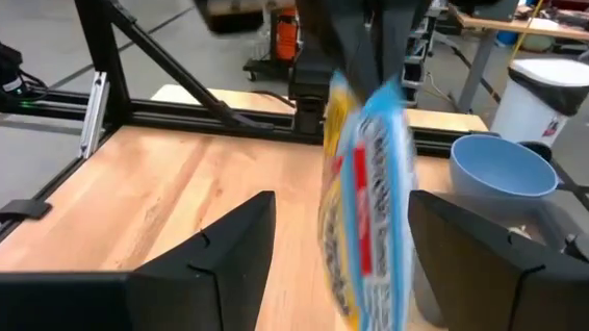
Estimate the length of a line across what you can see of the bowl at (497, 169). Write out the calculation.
True span ≈ 15.0 cm
Opposite edges: (449, 164), (550, 167)
Span in the image = √((550 - 449)² + (167 - 164)²) = 101 px
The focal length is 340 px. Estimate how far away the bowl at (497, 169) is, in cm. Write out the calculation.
Depth = focal length · true span / span in the image = 340 · 15.0 / 101 = 50.5 cm
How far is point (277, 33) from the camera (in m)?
2.58
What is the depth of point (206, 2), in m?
0.18
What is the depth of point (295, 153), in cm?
61.2
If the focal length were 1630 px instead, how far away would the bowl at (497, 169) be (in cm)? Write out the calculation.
Depth = focal length · true span / span in the image = 1630 · 15.0 / 101 = 242.1 cm
